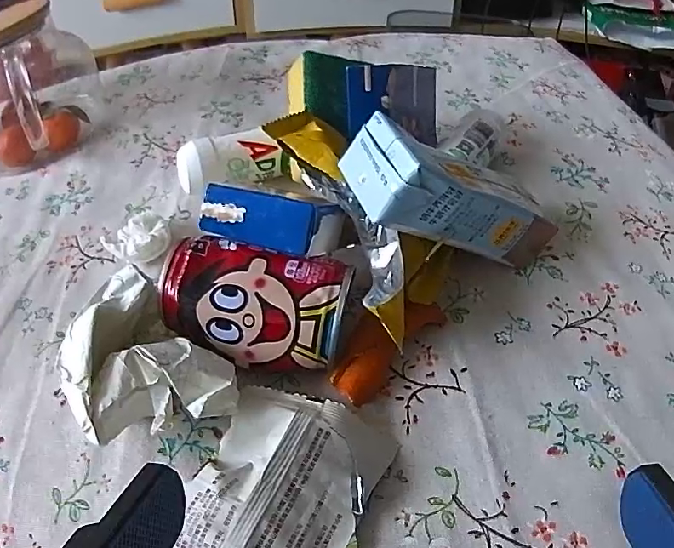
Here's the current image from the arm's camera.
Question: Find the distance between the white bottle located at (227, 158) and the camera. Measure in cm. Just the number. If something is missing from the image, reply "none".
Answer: 30.0

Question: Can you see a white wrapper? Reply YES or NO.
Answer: YES

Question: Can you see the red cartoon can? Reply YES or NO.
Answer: YES

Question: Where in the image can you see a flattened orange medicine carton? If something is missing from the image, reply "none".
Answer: none

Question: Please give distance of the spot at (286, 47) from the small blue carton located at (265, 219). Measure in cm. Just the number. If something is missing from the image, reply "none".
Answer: 33.7

